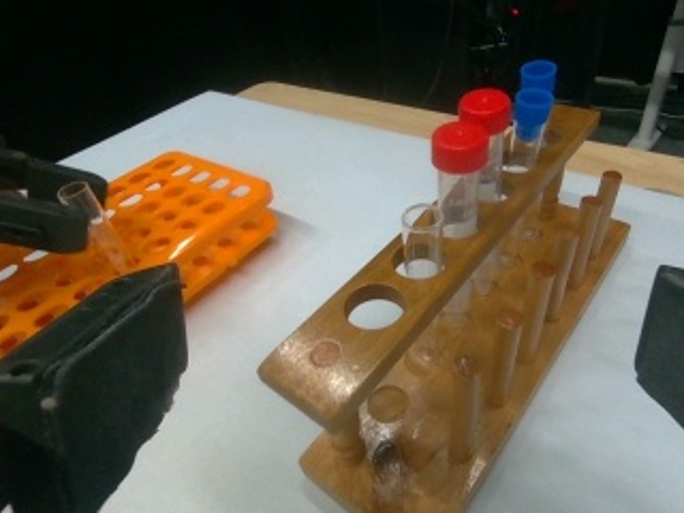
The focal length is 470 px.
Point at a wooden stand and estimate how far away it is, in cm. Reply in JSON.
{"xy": [430, 452], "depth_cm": 19.9}
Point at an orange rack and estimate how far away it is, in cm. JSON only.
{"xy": [191, 219], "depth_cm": 30.4}
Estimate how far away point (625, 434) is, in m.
0.21
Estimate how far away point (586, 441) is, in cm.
20.9
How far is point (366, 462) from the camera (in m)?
0.20
